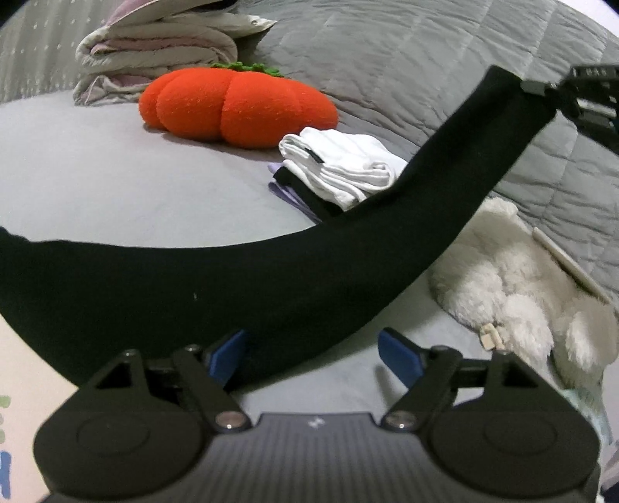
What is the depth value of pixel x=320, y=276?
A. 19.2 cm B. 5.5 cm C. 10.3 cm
A
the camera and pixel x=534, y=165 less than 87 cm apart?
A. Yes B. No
A
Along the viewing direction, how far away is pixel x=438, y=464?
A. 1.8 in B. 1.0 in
A
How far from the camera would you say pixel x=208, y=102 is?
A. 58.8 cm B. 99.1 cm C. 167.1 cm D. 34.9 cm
D
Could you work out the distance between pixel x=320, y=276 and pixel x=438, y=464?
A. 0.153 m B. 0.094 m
A
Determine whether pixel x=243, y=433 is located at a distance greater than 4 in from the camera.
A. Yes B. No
B
